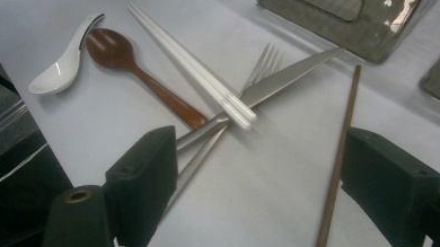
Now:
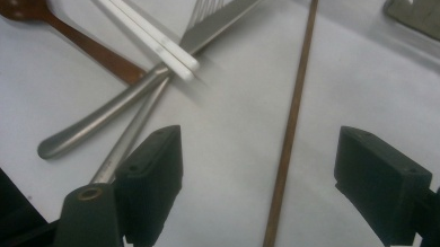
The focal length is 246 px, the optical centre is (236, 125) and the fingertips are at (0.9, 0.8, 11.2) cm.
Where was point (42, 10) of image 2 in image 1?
[128, 61]
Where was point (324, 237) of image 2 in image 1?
out of view
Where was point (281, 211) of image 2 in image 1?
out of view
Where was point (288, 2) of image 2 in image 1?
[333, 71]
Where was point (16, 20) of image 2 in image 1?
[105, 67]
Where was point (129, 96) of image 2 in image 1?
[191, 138]
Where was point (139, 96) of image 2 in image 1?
[199, 139]
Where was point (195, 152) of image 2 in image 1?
[245, 195]
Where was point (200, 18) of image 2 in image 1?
[257, 79]
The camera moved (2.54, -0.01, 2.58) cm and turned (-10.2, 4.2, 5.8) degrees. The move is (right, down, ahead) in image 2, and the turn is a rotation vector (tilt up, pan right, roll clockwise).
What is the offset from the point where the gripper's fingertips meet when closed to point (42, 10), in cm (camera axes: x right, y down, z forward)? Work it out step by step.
Match in image 1: (128, 61)
Lens distortion: small
With the camera's turn undone = (128, 61) rotated by (10.2, -4.2, -5.8) degrees = (89, 22)
Parallax in x = 89 - 42 = 47 px
Pixels from centre = 89 - 236 = -147 px
Depth = (focal length * move right - pixels from centre * move ahead) / parallax = (246 * 2.54 - (-147) * 2.58) / 47 = (624.84 - (-379.26)) / 47 = 1004.1 / 47 = 21.4 cm
Right of the camera ~ -17.1 cm
Down from the camera ~ -10.0 cm
From the fingertips = (right, down, depth) - fingertips = (-17.1, -10.0, 21.4) - (0.9, 0.8, 11.2) = (-18.0, -10.8, 10.2) cm
Would closing now pinch that exact spot? no
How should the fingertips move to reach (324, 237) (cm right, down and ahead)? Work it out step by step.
Match in image 1: out of view, so can't triangulate
Estimated depth ~ 14.8 cm
Right of the camera = (x - centre x) * depth / focal length = (324 - 236) * 14.8 / 246 = 5.3 cm
Down from the camera = (y - centre y) * depth / focal length = (237 - 125) * 14.8 / 246 = 6.7 cm
From the fingertips = (right, down, depth) - fingertips = (5.3, 6.7, 14.8) - (0.9, 0.8, 11.2) = (4.4, 5.9, 3.6) cm
Would closing now pinch that exact spot? no
